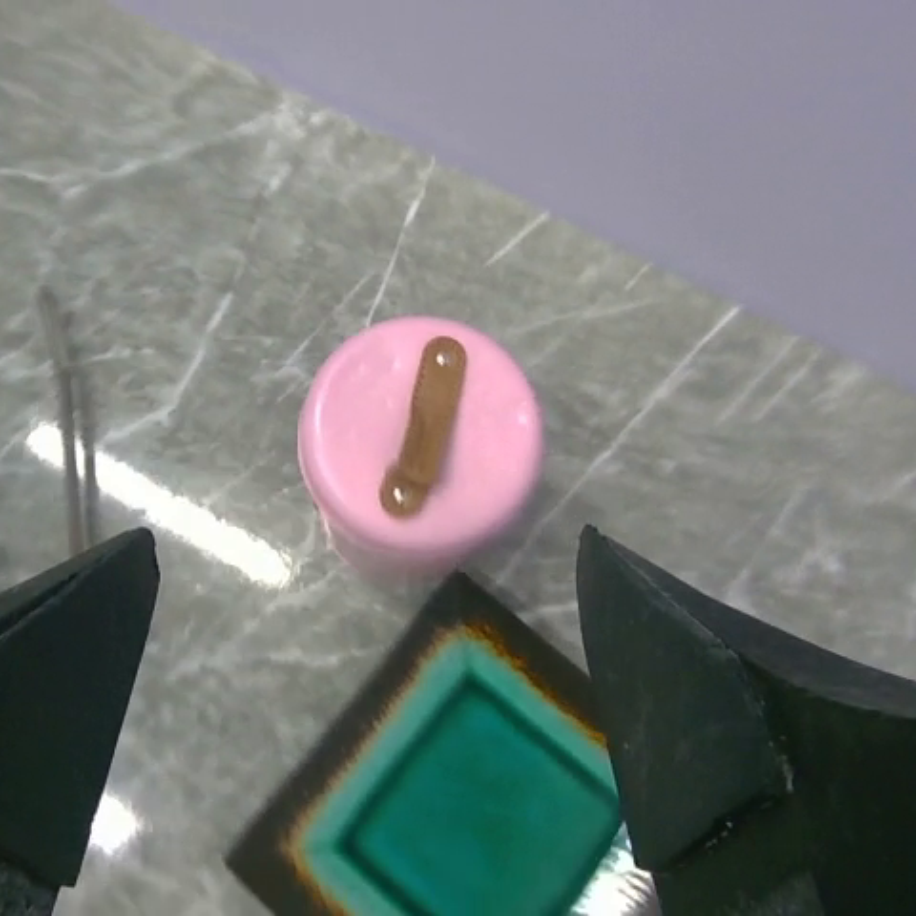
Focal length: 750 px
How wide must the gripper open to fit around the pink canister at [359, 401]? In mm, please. 105 millimeters
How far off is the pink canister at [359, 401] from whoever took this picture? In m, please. 0.33 meters
